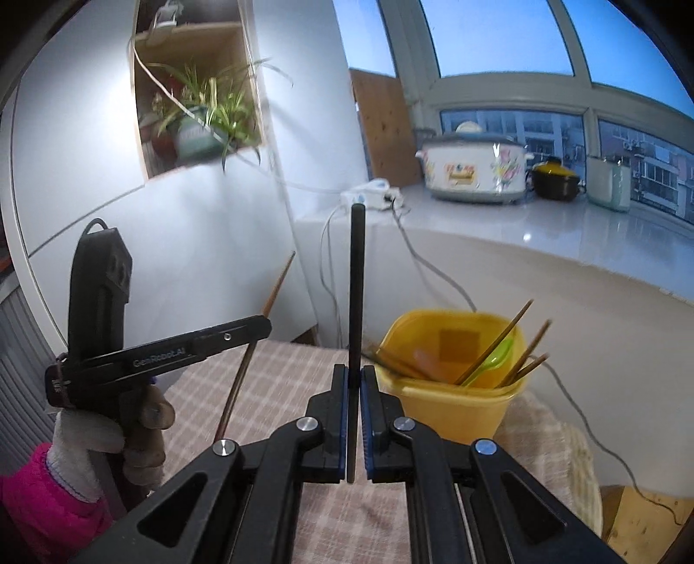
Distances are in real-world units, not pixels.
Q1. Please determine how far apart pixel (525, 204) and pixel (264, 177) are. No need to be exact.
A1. 62 cm.

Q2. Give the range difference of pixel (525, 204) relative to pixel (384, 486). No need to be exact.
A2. 25 cm.

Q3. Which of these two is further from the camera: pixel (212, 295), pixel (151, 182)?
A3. Pixel (212, 295).

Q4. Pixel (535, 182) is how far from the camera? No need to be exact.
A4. 56 cm.

